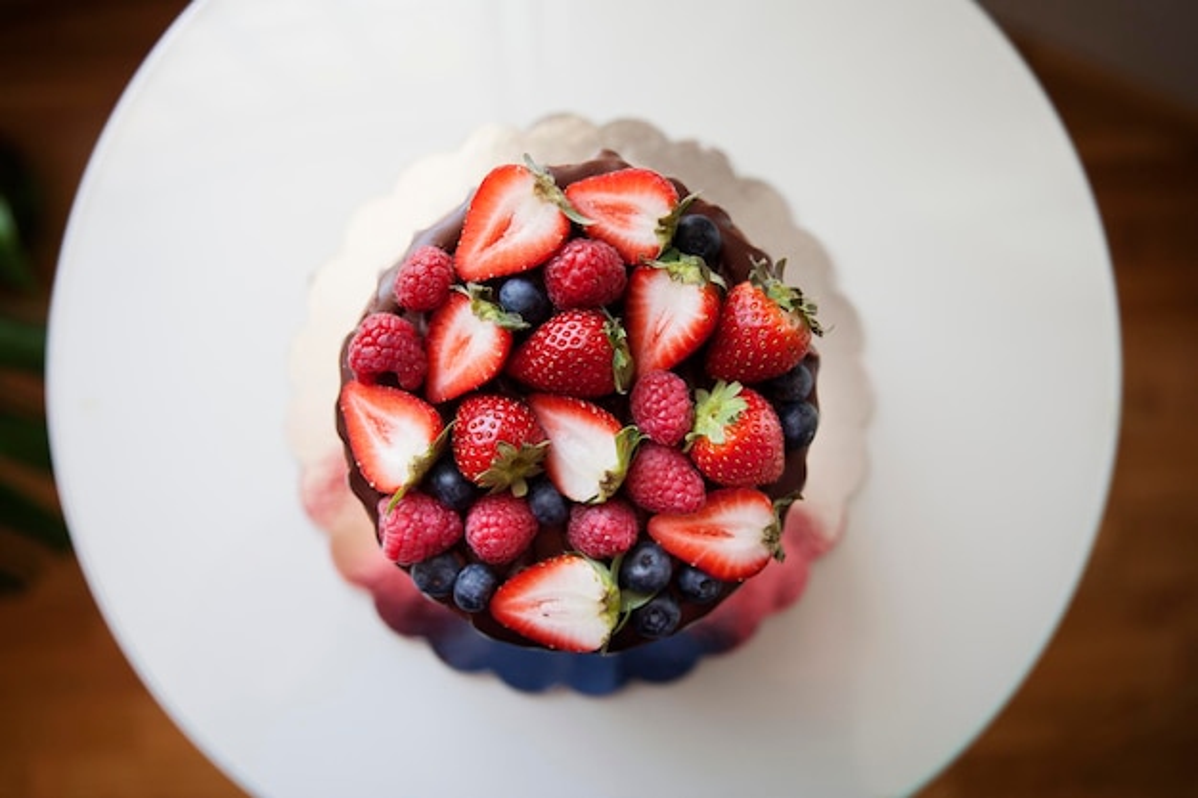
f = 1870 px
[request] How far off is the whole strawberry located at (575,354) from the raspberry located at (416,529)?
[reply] 7.5 centimeters
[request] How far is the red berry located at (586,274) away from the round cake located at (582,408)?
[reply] 4.4 centimeters
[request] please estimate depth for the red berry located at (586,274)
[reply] 58.3 centimeters
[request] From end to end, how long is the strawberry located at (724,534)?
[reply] 4.2 centimeters
